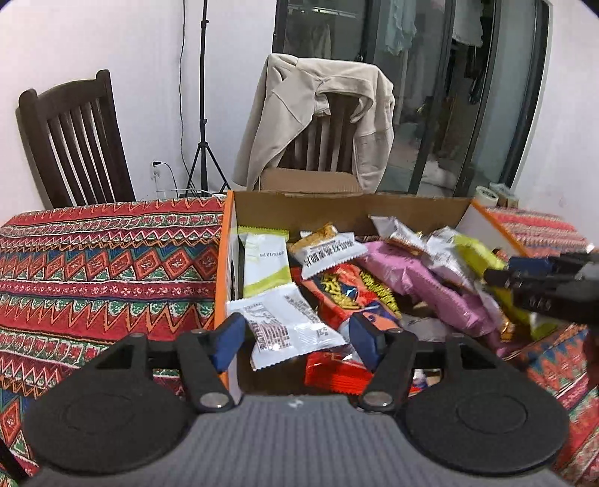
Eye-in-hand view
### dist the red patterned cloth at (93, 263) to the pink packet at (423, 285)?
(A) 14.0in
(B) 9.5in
(A) 14.0in

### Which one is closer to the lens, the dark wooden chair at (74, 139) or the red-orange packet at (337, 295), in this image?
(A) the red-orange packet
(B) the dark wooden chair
(A) the red-orange packet

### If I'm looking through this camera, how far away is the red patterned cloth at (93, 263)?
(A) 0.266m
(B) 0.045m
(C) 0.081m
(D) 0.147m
(A) 0.266m

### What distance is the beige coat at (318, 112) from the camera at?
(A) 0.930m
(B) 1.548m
(A) 0.930m

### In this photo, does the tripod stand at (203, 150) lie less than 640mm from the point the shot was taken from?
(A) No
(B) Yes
(A) No

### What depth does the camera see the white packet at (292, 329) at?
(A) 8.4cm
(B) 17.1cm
(B) 17.1cm

